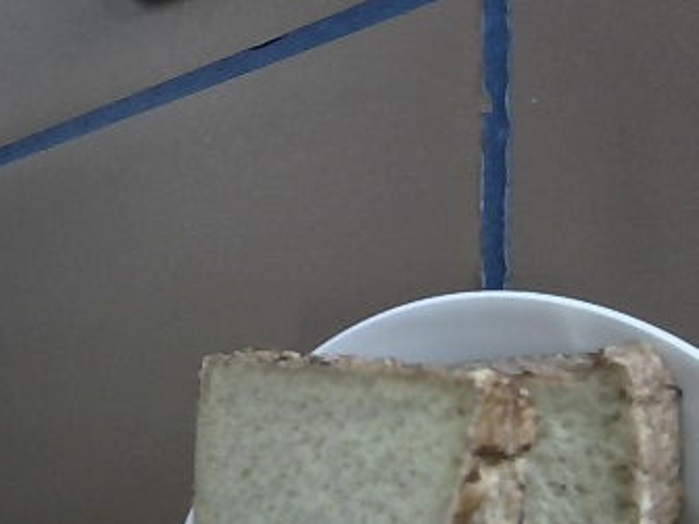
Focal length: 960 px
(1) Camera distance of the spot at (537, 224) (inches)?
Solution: The camera is 10.4 in from the spot at (537, 224).
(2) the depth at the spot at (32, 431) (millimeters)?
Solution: It's 400 mm away.
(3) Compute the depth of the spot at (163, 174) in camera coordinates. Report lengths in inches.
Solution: Depth: 15.0 in.
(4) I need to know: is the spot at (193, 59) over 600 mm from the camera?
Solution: No
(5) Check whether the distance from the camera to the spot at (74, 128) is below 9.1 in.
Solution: No
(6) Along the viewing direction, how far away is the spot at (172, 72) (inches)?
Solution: Roughly 15.4 in from the viewpoint.
